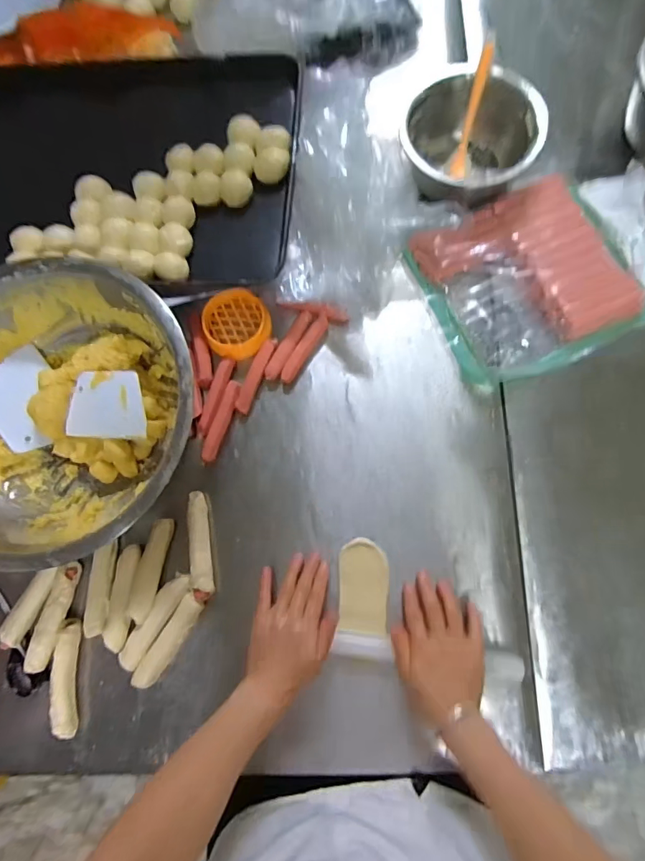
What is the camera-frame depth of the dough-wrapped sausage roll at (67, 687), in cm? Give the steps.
Opposite edges: (68, 620), (64, 740)
Real size parallel to the image plane ≈ 15.0 cm
Size in the image = √((68 - 64)² + (740 - 620)²) = 120 px
Focal length ≈ 450 px
Depth = focal length · real size / size in the image = 450 · 15.0 / 120 = 56.2 cm
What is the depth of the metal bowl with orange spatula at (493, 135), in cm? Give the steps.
Opposite edges: (399, 136), (547, 136)
Real size parallel to the image plane ≈ 21.7 cm
Size in the image = 547 - 399 = 148 px
Depth = focal length · real size / size in the image = 450 · 21.7 / 148 = 66.0 cm
